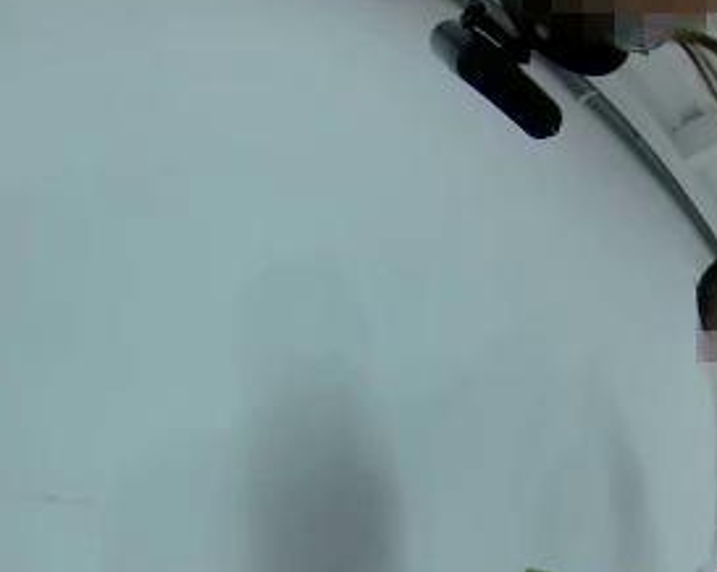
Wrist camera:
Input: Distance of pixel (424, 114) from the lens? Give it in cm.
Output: 92.3
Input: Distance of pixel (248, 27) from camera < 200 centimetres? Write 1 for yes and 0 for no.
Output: 1
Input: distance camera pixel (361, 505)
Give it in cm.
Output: 51.0
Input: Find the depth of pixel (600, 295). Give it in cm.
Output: 105.4
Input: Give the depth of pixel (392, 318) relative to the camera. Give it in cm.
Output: 65.7
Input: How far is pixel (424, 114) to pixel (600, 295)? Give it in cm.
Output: 64.9
